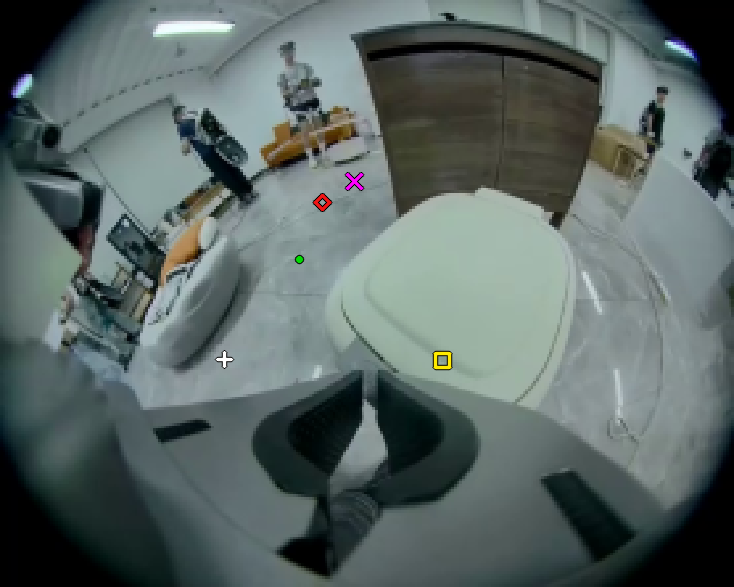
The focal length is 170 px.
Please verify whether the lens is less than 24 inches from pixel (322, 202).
no
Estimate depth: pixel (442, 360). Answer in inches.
4.7
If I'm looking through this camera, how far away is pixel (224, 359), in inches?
25.8
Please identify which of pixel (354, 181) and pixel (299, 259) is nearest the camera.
pixel (299, 259)
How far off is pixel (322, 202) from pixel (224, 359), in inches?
47.4
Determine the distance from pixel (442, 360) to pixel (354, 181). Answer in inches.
60.5
